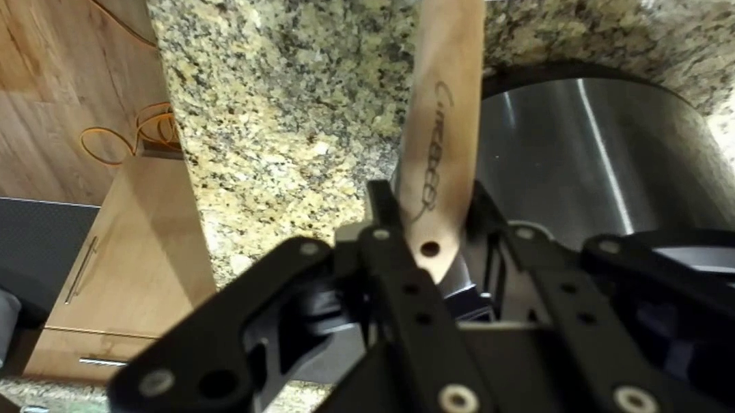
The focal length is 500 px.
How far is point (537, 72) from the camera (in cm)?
35.7
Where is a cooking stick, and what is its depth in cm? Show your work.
Position in the image: (447, 86)
Edges: (412, 96), (480, 104)
Apparent size = sqrt((480 - 412)^2 + (104 - 96)^2) = 68 px
True size ≈ 2.0 cm
Depth = focal length * true size / apparent size = 500 * 2.0 / 68 = 14.7 cm
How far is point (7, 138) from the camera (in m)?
1.836
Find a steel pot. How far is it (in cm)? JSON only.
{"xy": [553, 153], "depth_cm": 29.7}
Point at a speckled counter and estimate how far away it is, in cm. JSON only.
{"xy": [286, 93], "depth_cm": 41.5}
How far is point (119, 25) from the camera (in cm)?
142.3
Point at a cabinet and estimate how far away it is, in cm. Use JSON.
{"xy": [132, 250], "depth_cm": 145.7}
